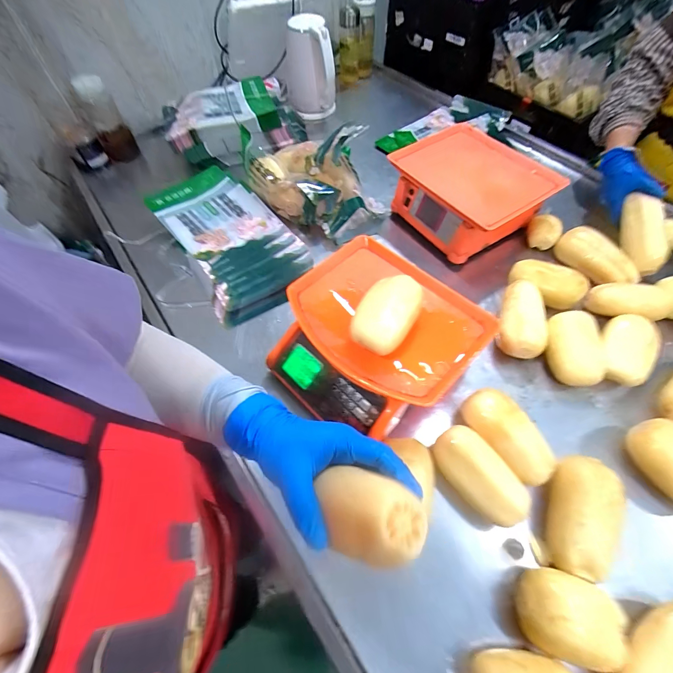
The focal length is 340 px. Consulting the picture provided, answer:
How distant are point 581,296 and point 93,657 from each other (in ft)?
2.540

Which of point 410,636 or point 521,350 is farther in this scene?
point 521,350

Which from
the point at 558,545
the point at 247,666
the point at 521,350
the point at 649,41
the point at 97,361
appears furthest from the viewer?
the point at 247,666

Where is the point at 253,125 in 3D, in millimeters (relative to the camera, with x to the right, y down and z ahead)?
(-218, -554, 887)

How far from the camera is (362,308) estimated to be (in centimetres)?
48.5

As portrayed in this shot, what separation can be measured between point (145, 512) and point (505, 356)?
590 millimetres

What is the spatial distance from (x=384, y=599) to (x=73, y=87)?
1313 mm

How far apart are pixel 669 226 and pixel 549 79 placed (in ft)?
2.348

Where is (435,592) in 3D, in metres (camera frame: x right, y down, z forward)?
(0.136, 0.353, 0.466)

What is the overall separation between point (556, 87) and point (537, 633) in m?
1.417

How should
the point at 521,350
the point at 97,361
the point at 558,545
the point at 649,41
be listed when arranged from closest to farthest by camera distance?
1. the point at 97,361
2. the point at 558,545
3. the point at 521,350
4. the point at 649,41

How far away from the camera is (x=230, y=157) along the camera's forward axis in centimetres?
93.8

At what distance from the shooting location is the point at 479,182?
2.515ft

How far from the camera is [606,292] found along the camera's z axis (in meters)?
0.623

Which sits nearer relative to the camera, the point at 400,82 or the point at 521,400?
the point at 521,400

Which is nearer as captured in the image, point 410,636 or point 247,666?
point 410,636

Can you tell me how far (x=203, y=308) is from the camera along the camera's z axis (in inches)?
27.02

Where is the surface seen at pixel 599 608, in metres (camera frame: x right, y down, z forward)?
(0.300, 0.310, 0.385)

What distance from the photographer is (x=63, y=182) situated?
3.299 feet

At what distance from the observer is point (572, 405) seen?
57.2 cm

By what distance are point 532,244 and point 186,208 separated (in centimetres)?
79.3

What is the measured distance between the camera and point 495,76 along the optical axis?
4.025 feet

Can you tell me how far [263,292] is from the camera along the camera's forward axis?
2.192ft
